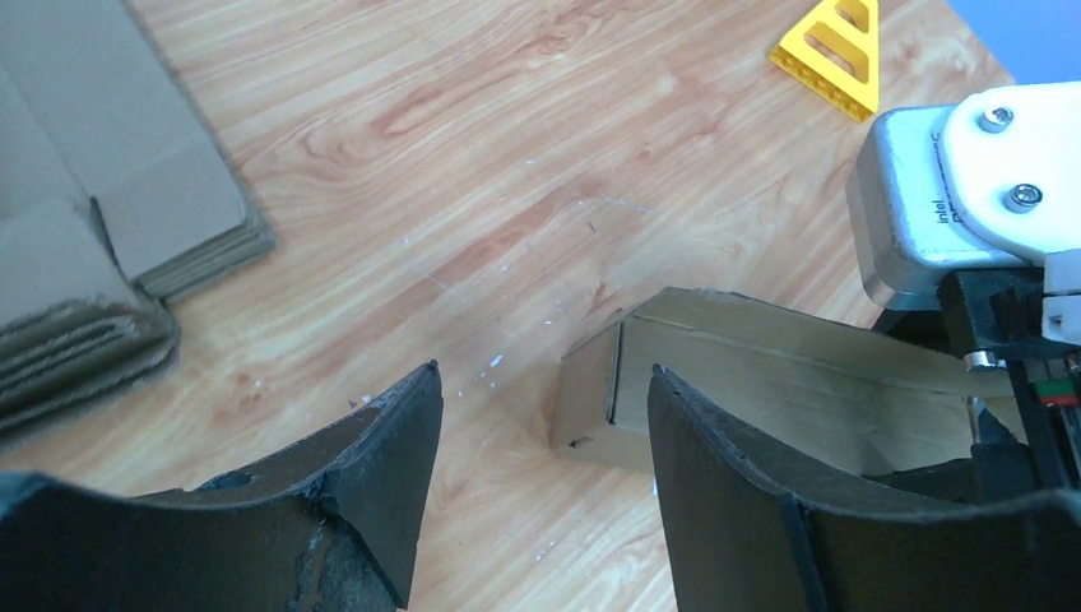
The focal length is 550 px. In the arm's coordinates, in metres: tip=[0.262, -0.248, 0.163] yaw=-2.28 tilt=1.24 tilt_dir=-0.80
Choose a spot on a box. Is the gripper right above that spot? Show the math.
Box: pixel (853, 394)
Going straight down, the gripper lands at: (469, 436)
Gap right in the picture ≈ 0.153 m
Gap up in the picture ≈ 0.012 m
Picture right, in the arm's axes = (cos(yaw), sin(yaw)) = (cos(-2.28), sin(-2.28)) = (-0.651, -0.759)
Picture up, in the arm's axes = (-sin(yaw), cos(yaw)) = (0.759, -0.651)
Move = gap right × picture right + gap up × picture up = 0.153 × (-0.651, -0.759) + 0.012 × (0.759, -0.651) = (-0.090, -0.124) m
New position = tip + move = (0.262, -0.248) + (-0.090, -0.124) = (0.172, -0.372) m
Length of the move = √((-0.090)² + (-0.124)²) = 0.153 m
Lined up (within 0.02 m)? 0.153 ≥ 0.02, so no
